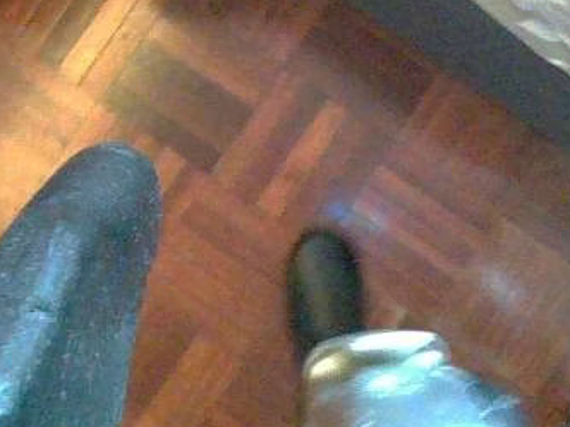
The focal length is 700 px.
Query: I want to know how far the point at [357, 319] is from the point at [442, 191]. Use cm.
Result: 15.0 cm
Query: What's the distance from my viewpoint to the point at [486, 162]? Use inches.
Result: 26.4 in
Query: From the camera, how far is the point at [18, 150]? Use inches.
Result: 26.6 in
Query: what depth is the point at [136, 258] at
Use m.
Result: 0.090 m
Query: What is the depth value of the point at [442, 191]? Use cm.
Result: 67.5 cm
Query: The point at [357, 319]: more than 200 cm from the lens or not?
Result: No
